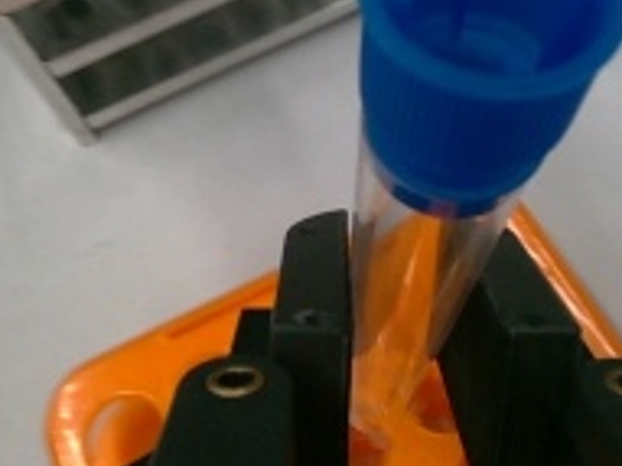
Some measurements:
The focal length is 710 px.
what depth is the point at column 620, row 262 at
Give it in mm. A rough figure will do. About 213 mm.
Need depth of the point at column 112, row 386 from the camera. Give it in mm. A rough figure will do. Around 164 mm.
which of the point at column 109, row 369 and the point at column 258, row 109 does the camera see from farther away The point at column 258, row 109, I'd say.
Let me know the depth of the point at column 56, row 105. Give it in mm. A rough figure will do. It's 235 mm away.
Tell me the distance from the viewpoint to the point at column 340, row 145. Give it in mm. A rough figure will do. Somewhere near 243 mm.
What is the Euclidean distance between the point at column 620, row 262 and the point at column 258, row 109 (mm)? A rough figure will do. approx 131 mm
How far apart are the point at column 340, row 145 and the point at column 109, row 369 in real space, point to point (mm)? A rough figure will do. Close to 114 mm.
